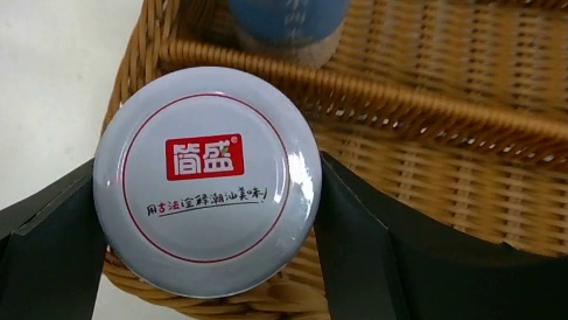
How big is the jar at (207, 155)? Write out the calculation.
Real size ≈ 5.7 cm
Endpoints: (207, 68), (207, 297)
Size in the image = 297 − 68 = 229 px
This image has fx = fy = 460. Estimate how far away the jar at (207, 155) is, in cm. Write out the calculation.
Depth = focal length × real size / size in the image = 460 × 5.7 / 229 = 11.4 cm
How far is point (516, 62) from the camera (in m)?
0.240
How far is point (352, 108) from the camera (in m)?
0.217
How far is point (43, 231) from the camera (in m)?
0.091
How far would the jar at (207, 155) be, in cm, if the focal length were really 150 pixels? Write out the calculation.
Depth = focal length × real size / size in the image = 150 × 5.7 / 229 = 3.7 cm
